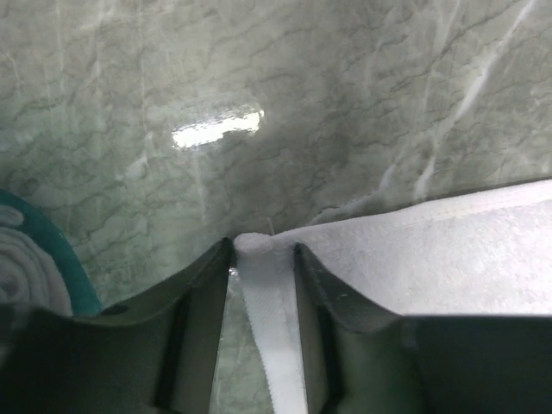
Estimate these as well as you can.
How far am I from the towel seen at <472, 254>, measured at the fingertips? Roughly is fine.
4 inches
